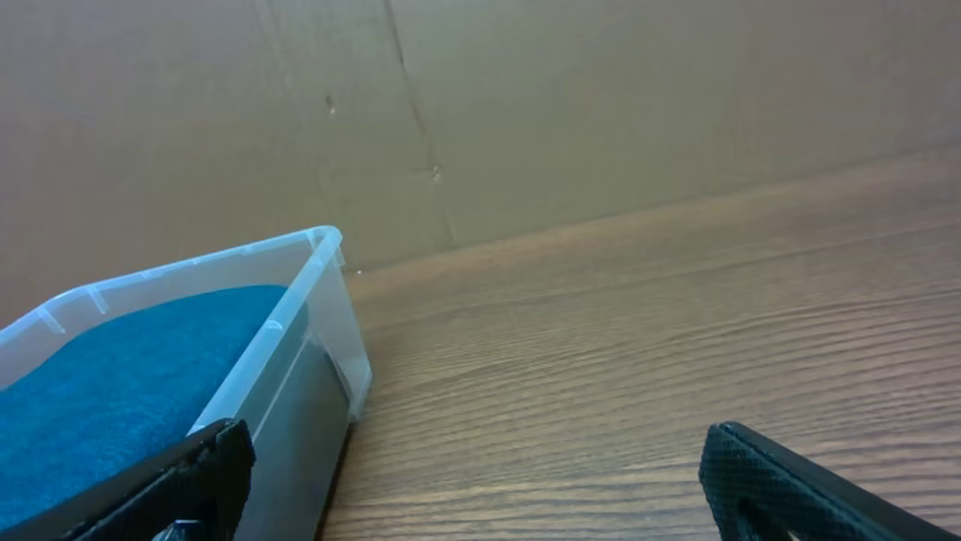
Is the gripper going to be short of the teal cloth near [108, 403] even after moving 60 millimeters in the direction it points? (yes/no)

Yes

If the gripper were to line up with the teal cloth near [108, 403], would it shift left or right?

Left

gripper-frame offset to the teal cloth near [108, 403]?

Left: 192 millimeters; down: 97 millimeters; forward: 126 millimeters

